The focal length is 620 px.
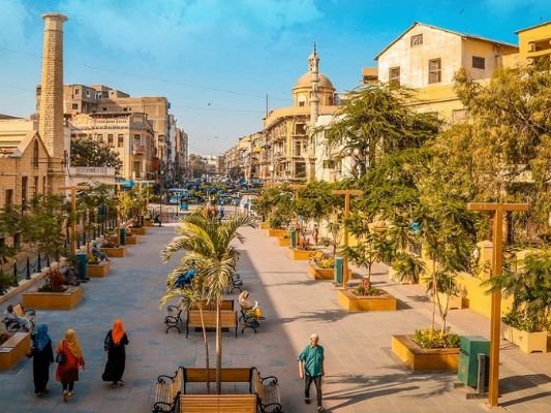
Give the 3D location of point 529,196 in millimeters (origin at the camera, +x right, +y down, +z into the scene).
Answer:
(7892, -306, 20029)

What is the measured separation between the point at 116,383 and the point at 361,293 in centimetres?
1026

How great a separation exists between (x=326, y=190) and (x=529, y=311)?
79.1 ft

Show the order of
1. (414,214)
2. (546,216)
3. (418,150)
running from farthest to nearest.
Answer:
1. (418,150)
2. (546,216)
3. (414,214)

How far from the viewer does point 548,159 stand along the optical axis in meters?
18.1

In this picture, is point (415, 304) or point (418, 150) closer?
point (415, 304)

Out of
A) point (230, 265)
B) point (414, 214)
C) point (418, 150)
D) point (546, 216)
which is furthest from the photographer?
point (418, 150)

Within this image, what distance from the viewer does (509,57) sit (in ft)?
134

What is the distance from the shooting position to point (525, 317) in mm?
15973

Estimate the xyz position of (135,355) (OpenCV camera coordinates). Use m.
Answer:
(-3.19, 3.41, 14.08)

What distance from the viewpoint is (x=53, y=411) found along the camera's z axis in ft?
34.9

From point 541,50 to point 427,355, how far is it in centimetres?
3254

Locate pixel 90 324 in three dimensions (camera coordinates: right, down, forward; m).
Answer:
(-5.10, 3.27, 16.92)

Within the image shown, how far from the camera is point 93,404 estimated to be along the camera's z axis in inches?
434

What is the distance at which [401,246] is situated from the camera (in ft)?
62.3

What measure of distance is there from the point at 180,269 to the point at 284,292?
1233cm

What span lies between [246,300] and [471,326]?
6.50m

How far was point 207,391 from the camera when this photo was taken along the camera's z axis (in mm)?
11277

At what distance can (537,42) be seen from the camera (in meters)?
40.0

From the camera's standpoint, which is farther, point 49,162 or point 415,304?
point 49,162

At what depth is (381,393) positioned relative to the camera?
40.0 ft

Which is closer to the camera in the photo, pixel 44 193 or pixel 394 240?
pixel 394 240

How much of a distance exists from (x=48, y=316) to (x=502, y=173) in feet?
52.8
